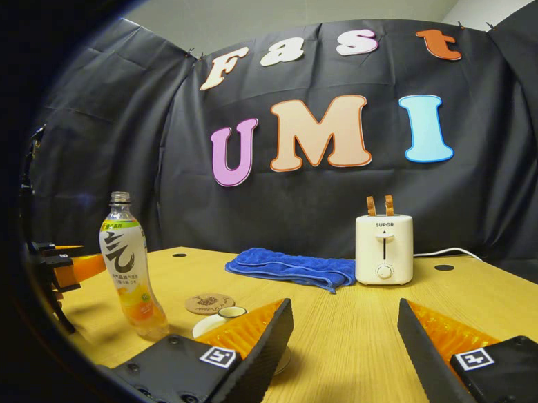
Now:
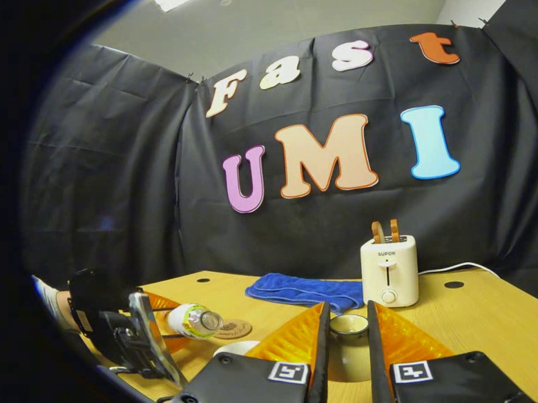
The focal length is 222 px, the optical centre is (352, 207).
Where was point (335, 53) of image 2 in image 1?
[340, 38]
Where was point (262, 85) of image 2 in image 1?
[262, 62]
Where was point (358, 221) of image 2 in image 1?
[348, 199]
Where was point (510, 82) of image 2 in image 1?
[508, 82]
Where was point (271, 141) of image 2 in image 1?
[265, 115]
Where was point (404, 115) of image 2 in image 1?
[402, 101]
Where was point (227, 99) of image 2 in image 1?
[225, 73]
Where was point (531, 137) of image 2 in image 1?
[523, 134]
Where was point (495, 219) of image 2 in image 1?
[484, 206]
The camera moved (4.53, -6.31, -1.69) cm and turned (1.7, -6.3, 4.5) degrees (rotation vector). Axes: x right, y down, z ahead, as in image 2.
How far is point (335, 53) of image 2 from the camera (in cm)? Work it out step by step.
Same point in image 1: (340, 38)
Lens distortion: too large to triangulate
Depth ≈ 92.3 cm
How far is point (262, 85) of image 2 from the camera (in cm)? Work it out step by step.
Same point in image 1: (262, 62)
Lens distortion: too large to triangulate
Depth ≈ 96.7 cm
